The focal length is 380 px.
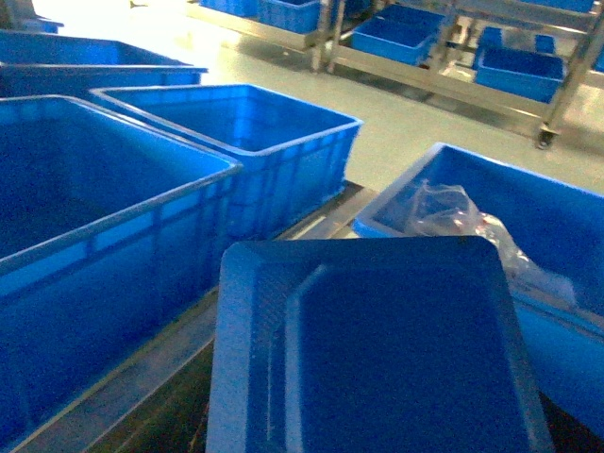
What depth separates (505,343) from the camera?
0.208 ft

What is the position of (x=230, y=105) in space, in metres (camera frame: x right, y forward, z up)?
(-0.186, 0.883, 0.303)

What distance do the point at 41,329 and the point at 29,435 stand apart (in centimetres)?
9.1

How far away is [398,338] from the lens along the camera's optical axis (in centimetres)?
6.3

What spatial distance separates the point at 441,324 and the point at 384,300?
0.010m

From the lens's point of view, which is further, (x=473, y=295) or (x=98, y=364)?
(x=98, y=364)

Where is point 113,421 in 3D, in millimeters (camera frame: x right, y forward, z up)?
(-166, 319, -157)

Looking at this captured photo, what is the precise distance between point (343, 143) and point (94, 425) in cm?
61.6

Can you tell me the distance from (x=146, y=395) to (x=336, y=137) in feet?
1.740

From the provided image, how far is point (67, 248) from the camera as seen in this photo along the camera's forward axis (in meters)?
0.273

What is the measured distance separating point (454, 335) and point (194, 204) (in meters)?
0.366

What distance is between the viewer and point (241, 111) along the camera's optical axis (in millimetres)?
924

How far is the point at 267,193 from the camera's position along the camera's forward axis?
570 mm

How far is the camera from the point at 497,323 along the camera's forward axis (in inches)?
2.54

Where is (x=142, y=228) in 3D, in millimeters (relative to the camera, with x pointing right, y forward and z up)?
(-150, 337, 6)

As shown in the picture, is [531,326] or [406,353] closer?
[406,353]

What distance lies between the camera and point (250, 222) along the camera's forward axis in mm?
560

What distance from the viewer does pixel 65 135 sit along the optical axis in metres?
0.564

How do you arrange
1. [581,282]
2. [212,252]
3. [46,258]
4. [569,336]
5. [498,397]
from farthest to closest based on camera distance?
[581,282], [212,252], [569,336], [46,258], [498,397]

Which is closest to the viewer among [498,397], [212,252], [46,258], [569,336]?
[498,397]

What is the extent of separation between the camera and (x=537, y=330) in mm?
319

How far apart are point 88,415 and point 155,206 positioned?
18.6 centimetres

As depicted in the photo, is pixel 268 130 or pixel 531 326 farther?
pixel 268 130
